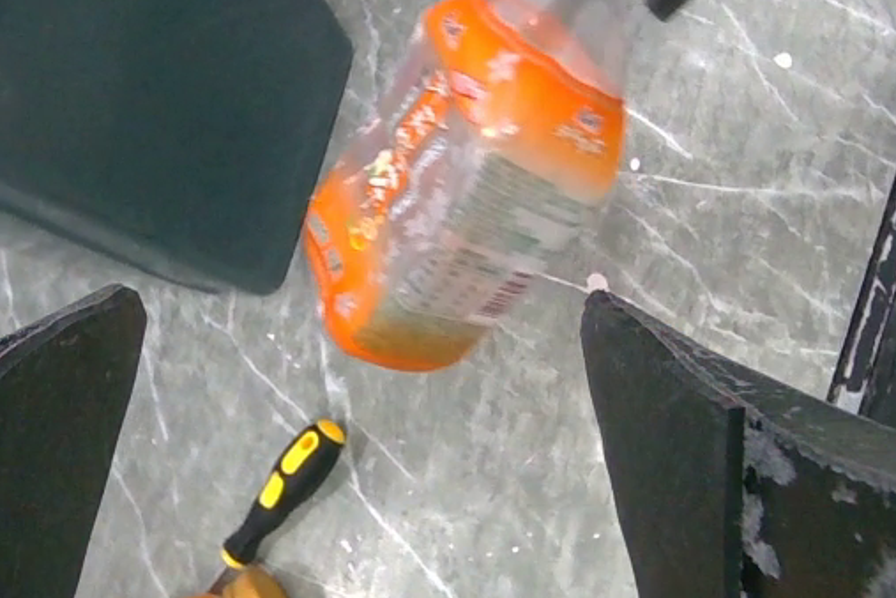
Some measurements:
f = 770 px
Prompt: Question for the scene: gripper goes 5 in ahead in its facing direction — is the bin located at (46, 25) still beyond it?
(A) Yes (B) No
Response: A

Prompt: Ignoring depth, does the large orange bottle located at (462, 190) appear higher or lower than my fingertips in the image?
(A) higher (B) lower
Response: A

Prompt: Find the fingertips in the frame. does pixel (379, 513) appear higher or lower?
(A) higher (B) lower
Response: B

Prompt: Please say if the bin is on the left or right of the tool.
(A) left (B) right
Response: A

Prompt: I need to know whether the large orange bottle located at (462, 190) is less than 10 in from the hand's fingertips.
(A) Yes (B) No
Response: A

